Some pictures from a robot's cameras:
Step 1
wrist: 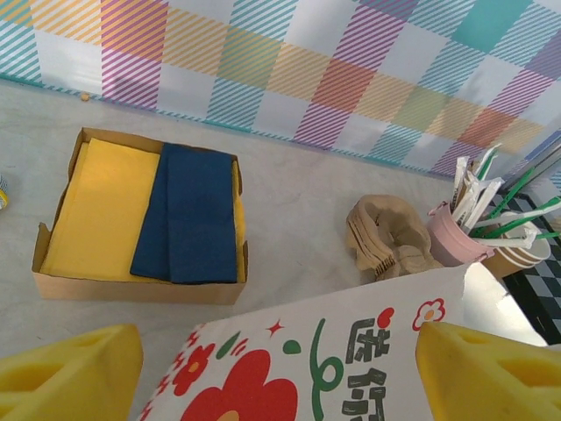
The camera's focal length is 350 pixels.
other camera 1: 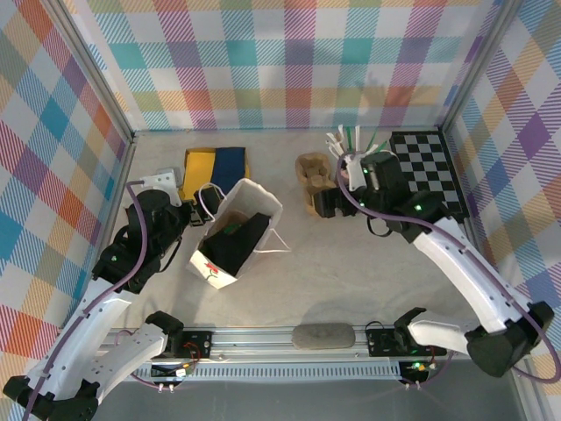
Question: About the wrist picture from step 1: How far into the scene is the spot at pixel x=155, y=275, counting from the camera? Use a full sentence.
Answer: The depth at the spot at pixel x=155, y=275 is 37 cm.

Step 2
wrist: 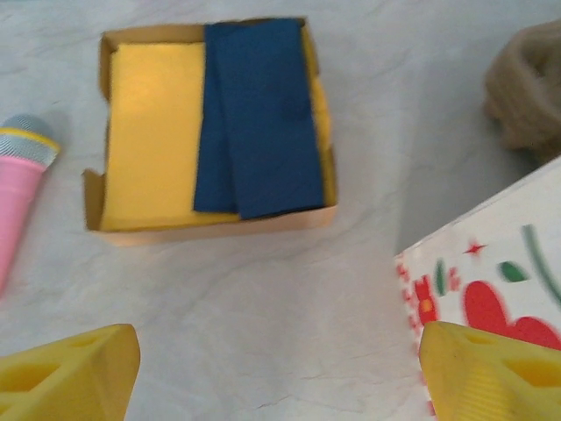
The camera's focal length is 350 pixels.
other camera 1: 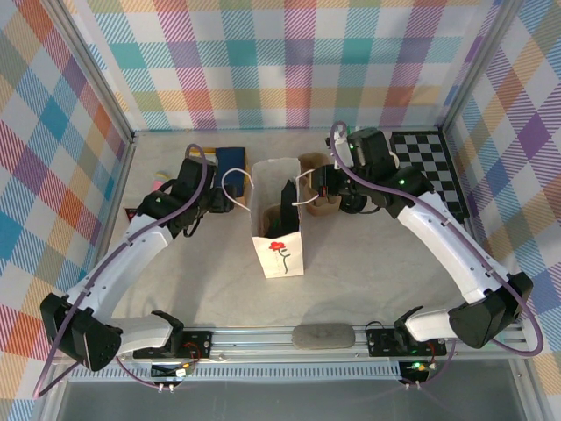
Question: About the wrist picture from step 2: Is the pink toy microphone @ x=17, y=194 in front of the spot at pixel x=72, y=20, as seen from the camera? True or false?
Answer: True.

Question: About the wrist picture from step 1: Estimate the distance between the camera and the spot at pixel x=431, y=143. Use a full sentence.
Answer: From the lens, the spot at pixel x=431, y=143 is about 74 cm away.

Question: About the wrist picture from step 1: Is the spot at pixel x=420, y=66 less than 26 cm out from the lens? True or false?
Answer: False.

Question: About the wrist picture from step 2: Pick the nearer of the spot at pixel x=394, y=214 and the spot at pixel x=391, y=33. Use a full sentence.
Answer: Of the spot at pixel x=394, y=214 and the spot at pixel x=391, y=33, the one in front from the camera's view is the spot at pixel x=394, y=214.

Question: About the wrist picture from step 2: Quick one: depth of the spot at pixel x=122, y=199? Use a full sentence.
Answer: The spot at pixel x=122, y=199 has a depth from the camera of 31 cm.

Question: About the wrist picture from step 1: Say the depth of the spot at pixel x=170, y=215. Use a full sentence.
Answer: The z-distance from the camera to the spot at pixel x=170, y=215 is 42 cm.

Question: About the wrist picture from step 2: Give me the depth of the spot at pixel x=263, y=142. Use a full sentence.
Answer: Along the camera's viewing axis, the spot at pixel x=263, y=142 is 31 cm out.

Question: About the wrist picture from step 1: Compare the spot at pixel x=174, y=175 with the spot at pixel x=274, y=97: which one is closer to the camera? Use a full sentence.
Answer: Out of the spot at pixel x=174, y=175 and the spot at pixel x=274, y=97, closest to the camera is the spot at pixel x=174, y=175.

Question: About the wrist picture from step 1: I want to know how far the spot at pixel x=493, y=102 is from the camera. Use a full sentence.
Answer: The camera sees the spot at pixel x=493, y=102 at a depth of 68 cm.

